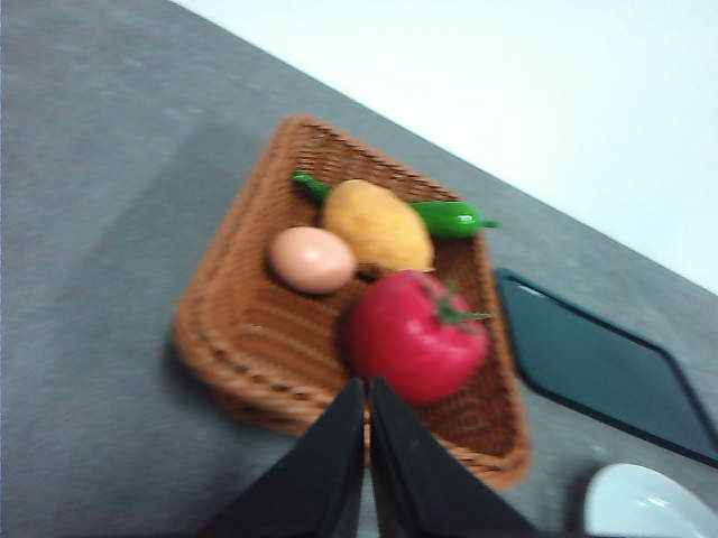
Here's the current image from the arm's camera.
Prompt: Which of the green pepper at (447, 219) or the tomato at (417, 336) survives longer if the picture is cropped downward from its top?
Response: the tomato

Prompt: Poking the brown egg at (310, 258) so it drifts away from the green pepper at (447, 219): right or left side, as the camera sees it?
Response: right

